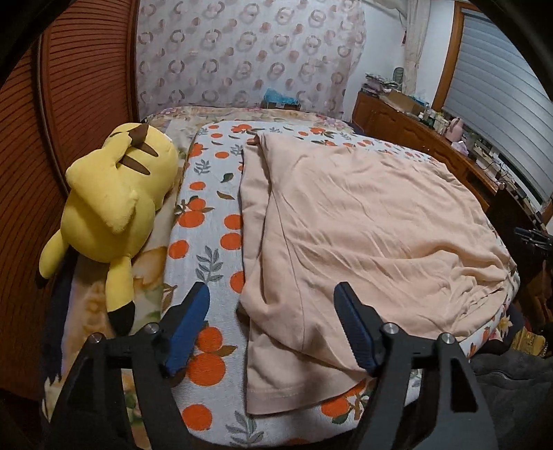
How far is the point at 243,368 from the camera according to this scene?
12.2 cm

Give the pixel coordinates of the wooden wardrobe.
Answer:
(69, 86)

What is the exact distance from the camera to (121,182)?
32.9 cm

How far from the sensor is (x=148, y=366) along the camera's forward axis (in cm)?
5.1

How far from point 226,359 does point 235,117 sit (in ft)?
4.187

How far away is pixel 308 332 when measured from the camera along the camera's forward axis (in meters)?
0.130

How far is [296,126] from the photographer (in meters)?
0.403

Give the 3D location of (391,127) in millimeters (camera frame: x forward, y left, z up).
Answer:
(1544, -1089, 955)

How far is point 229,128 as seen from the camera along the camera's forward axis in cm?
35.3

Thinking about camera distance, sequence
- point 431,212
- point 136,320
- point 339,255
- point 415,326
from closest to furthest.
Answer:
point 415,326, point 339,255, point 431,212, point 136,320

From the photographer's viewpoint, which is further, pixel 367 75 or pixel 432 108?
pixel 367 75

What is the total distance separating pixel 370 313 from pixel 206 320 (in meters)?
0.111

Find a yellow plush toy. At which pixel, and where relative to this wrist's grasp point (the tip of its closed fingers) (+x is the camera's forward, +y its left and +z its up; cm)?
[114,201], offset (16.9, 27.7, 9.1)

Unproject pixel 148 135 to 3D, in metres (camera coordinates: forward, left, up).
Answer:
(0.436, 0.314, 0.247)

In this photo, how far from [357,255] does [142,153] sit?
1.637 feet

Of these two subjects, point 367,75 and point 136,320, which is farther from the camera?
point 367,75

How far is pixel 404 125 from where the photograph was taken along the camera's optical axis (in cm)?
138.7

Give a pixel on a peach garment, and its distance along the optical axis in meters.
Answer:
[363,228], 0.220 meters

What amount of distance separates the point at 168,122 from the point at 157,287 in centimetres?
94.2

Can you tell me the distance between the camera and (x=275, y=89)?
5.696 feet
